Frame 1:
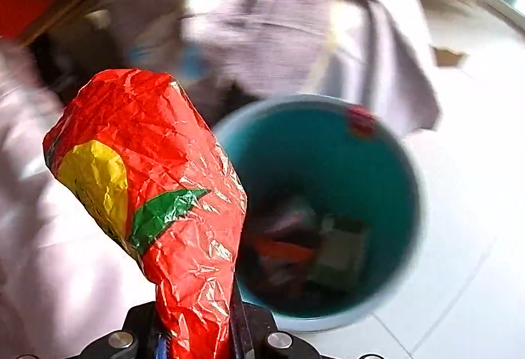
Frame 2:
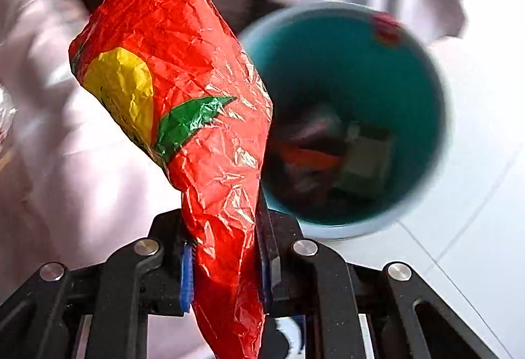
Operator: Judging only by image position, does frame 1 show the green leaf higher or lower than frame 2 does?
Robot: lower
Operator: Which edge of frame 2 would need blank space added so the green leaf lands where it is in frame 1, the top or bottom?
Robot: top
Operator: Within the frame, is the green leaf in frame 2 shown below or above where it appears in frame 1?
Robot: above
